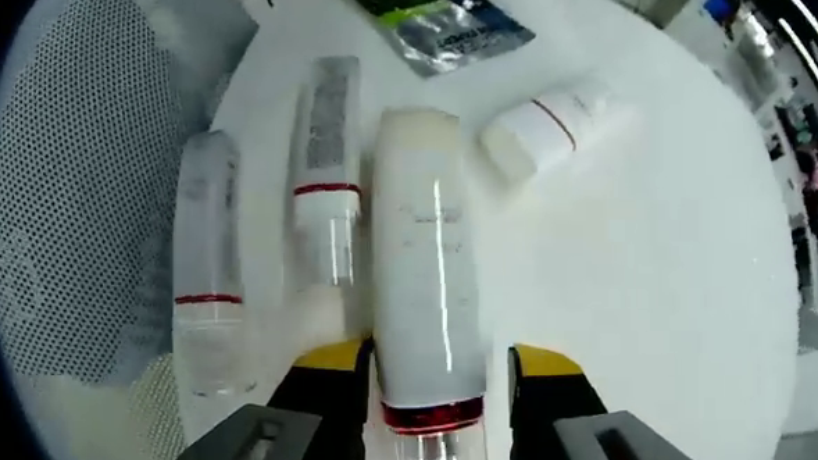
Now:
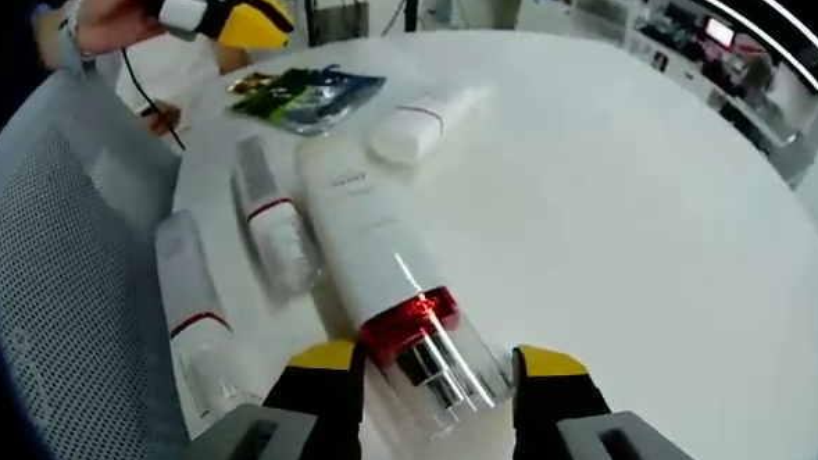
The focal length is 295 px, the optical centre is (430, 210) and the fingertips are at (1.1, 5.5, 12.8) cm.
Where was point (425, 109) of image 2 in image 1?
[562, 120]
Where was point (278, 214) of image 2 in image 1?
[333, 204]
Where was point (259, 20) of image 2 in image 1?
out of view
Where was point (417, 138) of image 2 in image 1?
[539, 160]
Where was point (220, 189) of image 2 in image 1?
[284, 98]
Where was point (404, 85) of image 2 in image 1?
[551, 52]
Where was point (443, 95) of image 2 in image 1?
[588, 103]
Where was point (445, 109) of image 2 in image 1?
[583, 128]
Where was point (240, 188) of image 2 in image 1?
[304, 125]
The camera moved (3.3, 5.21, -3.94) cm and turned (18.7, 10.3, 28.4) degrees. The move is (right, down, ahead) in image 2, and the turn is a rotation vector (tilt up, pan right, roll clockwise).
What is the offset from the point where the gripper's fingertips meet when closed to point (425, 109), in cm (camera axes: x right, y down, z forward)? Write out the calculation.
In image 1: (562, 120)
Lens distortion: too large to triangulate
Depth: about 21.0 cm
Right of the camera: about -0.3 cm
Down from the camera: about -7.5 cm
From the fingertips = (right, down, depth) - fingertips = (-0.3, -7.5, 21.0) - (1.1, 5.5, 12.8) = (-1.4, -13.0, 8.2) cm
Between the fingers? no
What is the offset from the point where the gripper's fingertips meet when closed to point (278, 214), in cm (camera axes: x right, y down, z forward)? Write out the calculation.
In image 1: (333, 204)
Lens distortion: small
Without the rotation = (333, 204) rotated by (-18.7, -10.3, -28.4) degrees = (298, 374)
Parallax in y = 374 - 214 = 160 px
Pixels from centre = 374 - 210 = 164 px
Depth = (focal length * move down - pixels from centre * move ahead) / parallax = (295 * 5.21 - 164 * (-3.94)) / 160 = (1536.95 - (-646.16)) / 160 = 2183.11 / 160 = 13.6 cm
Right of the camera: about -7.7 cm
Down from the camera: about 0.2 cm
From the fingertips = (right, down, depth) - fingertips = (-7.7, 0.2, 13.6) - (1.1, 5.5, 12.8) = (-8.8, -5.3, 0.8) cm
Between the fingers? no
